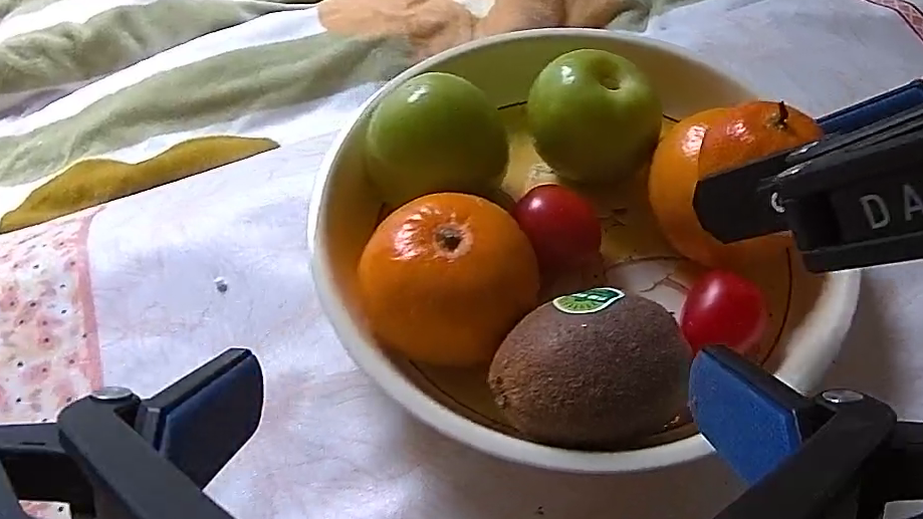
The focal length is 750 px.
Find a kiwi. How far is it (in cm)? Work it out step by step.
Pixel: (596, 367)
Opposite edges: (590, 289), (590, 448)
Span in pixels = 448 - 289 = 159 px
Real span ~ 4.8 cm
Distance = focal length * real span / span in pixels = 750 * 4.8 / 159 = 22.6 cm
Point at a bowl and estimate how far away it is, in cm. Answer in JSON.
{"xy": [814, 308], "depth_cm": 24.7}
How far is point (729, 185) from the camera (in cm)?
18.0
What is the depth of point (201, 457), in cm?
11.6
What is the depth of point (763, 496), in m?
0.074
